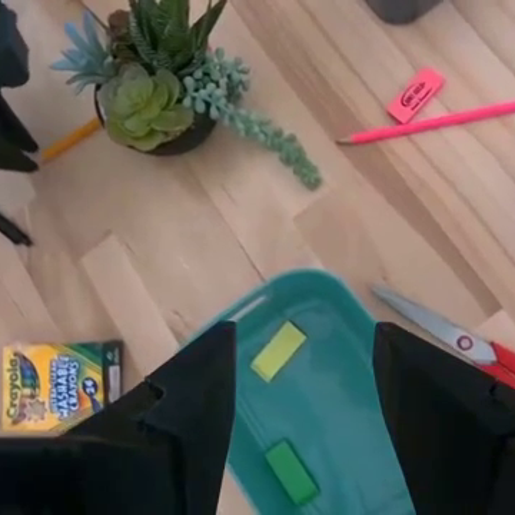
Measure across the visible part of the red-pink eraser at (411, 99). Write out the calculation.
Physical span ≈ 5.0 cm
Endpoints: (394, 117), (436, 73)
Apparent span = √((436 − 394)² + (117 − 73)²) = 61 px
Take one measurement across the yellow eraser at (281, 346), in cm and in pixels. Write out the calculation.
Physical span ≈ 4.8 cm
Endpoints: (258, 373), (298, 328)
Apparent span = √((298 − 258)² + (373 − 328)²) = 60 px
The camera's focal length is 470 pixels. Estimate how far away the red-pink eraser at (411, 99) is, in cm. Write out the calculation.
Depth = focal length × physical span / apparent span = 470 × 5.0 / 61 = 38.5 cm
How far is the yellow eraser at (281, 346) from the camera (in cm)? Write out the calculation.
Depth = focal length × physical span / apparent span = 470 × 4.8 / 60 = 37.6 cm
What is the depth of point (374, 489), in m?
0.351
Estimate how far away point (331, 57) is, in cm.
39.9
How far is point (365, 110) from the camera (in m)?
0.388
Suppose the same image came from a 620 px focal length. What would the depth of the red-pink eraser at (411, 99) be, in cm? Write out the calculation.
Depth = focal length × physical span / apparent span = 620 × 5.0 / 61 = 50.8 cm
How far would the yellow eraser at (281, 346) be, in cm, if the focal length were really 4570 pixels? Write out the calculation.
Depth = focal length × physical span / apparent span = 4570 × 4.8 / 60 = 365.6 cm
